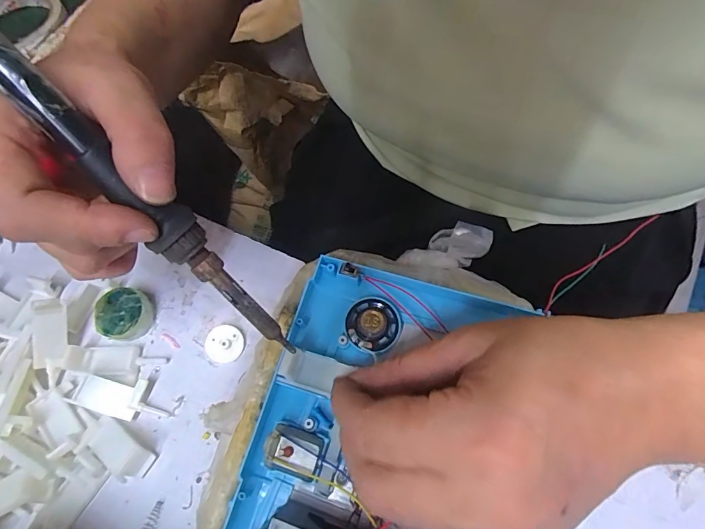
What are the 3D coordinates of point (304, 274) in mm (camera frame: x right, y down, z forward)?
(-28, 6, 238)

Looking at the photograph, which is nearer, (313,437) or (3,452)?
(313,437)

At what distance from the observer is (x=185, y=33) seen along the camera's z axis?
0.271 m

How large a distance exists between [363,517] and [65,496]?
0.169 m

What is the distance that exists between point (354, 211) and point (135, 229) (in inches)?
8.43

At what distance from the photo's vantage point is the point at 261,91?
55.1cm

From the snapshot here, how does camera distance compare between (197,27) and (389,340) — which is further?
(197,27)

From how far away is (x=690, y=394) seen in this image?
144mm

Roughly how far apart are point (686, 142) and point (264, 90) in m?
0.493

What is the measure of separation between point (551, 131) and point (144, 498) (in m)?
0.289

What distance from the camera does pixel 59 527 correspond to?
215 millimetres

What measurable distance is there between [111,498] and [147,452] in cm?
3.0

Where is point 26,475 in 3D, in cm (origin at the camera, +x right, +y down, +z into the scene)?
(-17.4, 11.3, 21.0)

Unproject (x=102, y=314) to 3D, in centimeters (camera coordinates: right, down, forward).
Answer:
(-15.9, 3.1, 25.0)

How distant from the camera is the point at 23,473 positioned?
21.2 cm

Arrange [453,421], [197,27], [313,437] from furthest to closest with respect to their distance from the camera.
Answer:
[197,27], [313,437], [453,421]

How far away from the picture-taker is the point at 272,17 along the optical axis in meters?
0.578

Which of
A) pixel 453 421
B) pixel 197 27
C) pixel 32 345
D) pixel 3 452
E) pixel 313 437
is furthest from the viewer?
pixel 197 27

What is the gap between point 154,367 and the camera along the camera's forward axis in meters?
0.251

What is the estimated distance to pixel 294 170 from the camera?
43.4 cm

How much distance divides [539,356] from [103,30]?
0.249 meters

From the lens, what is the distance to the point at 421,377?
169mm
